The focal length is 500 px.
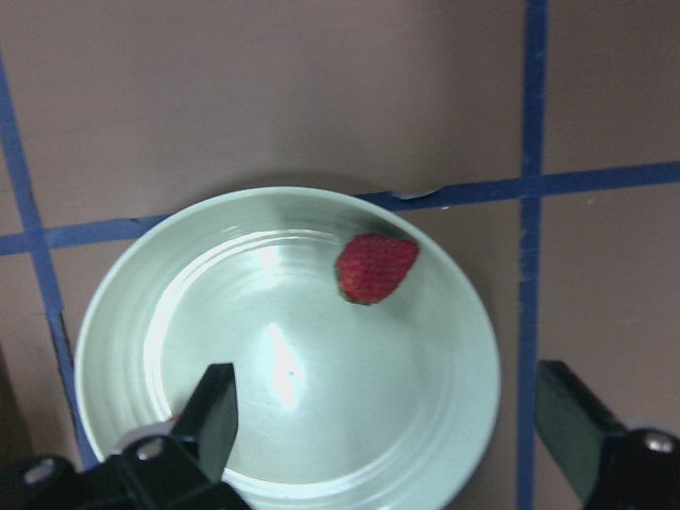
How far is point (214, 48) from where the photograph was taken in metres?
0.22

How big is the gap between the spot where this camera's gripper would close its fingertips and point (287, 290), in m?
0.09

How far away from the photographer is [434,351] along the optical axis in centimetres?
24.2

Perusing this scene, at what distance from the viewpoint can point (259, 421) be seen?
10.15 inches

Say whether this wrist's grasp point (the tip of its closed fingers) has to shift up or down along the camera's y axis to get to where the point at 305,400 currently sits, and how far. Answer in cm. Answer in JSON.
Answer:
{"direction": "down", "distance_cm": 3.7}

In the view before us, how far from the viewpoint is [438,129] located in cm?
22.4

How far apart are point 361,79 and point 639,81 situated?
12.2cm

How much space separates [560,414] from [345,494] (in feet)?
0.57

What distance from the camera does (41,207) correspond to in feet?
0.78

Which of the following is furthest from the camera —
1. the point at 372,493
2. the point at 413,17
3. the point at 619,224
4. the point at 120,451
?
the point at 372,493

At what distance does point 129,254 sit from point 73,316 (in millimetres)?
64

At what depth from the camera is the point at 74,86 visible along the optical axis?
22.2 centimetres

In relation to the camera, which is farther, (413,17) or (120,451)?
(413,17)

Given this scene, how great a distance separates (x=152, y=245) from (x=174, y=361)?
6.6cm

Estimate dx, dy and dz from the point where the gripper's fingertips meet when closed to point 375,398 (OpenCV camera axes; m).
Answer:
(0.002, 0.036, 0.094)

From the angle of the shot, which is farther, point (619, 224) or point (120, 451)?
point (619, 224)

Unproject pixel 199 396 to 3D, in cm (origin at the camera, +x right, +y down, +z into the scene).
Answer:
(-3.6, 3.5, 12.0)

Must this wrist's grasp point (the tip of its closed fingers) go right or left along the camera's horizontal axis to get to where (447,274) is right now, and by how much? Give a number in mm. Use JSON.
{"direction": "right", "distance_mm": 32}

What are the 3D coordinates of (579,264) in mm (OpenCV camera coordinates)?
(112, 5, 240)

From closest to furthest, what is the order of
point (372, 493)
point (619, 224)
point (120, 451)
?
point (120, 451) < point (619, 224) < point (372, 493)

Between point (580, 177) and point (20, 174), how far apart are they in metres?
0.26

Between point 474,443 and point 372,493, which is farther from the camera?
point 372,493

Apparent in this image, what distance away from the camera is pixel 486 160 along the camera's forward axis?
0.23 metres

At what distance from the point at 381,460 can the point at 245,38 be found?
217 millimetres

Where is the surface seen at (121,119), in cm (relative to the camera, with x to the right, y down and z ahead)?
(-10.3, -6.1, 22.5)

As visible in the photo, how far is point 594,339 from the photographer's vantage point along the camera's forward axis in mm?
250

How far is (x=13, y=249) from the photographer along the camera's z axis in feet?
0.79
